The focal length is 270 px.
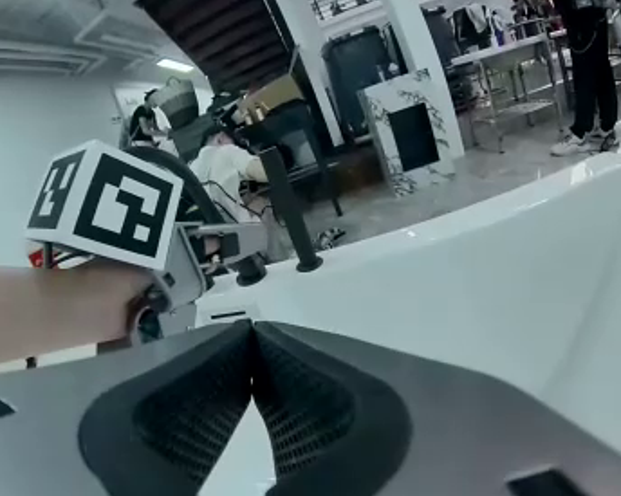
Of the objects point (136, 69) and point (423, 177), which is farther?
point (136, 69)

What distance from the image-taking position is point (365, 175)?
345.5 centimetres

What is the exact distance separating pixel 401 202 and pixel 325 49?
223.0 centimetres

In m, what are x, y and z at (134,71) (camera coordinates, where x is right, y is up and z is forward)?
(-3.841, 3.811, 4.426)

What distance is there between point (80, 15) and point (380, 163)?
491.5 centimetres

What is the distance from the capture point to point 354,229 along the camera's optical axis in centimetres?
263.2

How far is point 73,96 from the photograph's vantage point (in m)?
3.28

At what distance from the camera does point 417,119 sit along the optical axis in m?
2.43

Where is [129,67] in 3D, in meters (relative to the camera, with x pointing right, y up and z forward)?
(-3.895, 3.820, 4.274)

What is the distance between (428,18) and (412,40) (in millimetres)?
834

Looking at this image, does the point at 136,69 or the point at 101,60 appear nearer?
the point at 101,60

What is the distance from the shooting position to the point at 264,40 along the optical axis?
13.873 ft

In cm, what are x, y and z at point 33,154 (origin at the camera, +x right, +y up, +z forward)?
(-417.5, 118.6, 271.4)

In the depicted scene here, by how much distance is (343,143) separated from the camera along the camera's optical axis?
3563 mm

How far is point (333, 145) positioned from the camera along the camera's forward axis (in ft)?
11.77

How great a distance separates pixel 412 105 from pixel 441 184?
857 mm

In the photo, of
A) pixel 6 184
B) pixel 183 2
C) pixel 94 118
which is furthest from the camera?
pixel 94 118

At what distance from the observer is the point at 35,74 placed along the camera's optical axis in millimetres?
2505

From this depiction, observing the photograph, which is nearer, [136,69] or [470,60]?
[470,60]

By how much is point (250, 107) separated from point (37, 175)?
3.49 m

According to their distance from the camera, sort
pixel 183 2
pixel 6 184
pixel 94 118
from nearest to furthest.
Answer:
pixel 6 184
pixel 183 2
pixel 94 118

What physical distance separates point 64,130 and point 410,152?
5247 mm

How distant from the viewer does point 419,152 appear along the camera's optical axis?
8.521 feet
